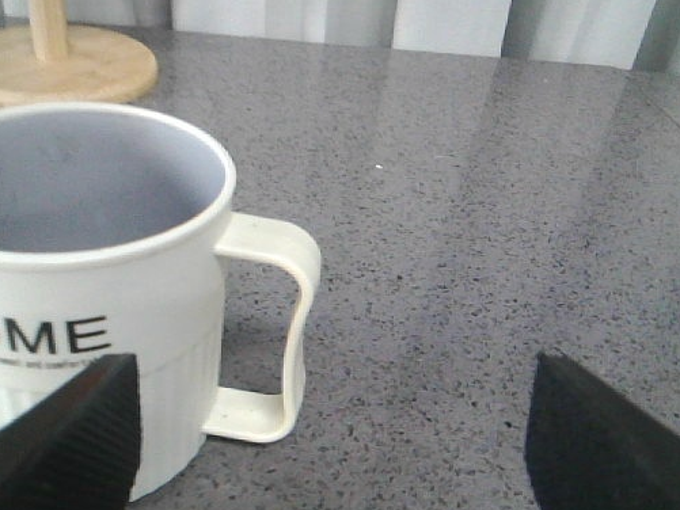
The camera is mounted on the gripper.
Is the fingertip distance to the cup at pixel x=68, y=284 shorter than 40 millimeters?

no

